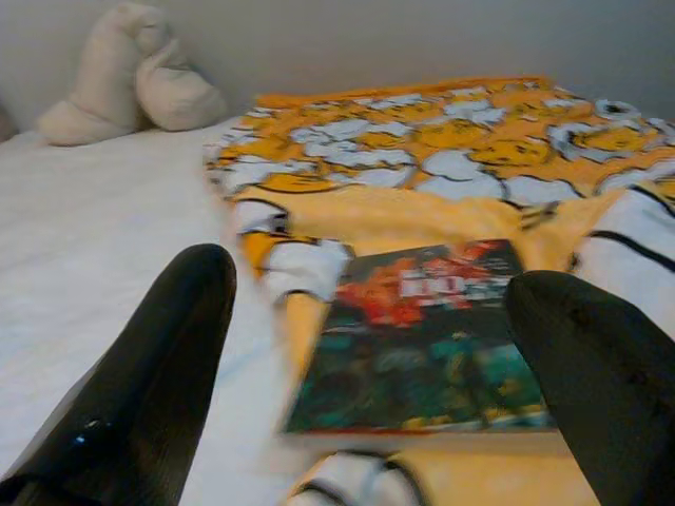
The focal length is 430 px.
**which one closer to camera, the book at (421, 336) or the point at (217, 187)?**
The book at (421, 336).

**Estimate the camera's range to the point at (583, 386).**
About 0.074 m.

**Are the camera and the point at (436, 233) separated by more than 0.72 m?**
No.

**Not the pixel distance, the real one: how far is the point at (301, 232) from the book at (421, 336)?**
About 0.192 m.

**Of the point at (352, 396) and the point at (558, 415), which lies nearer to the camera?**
The point at (558, 415).

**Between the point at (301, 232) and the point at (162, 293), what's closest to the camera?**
The point at (162, 293).

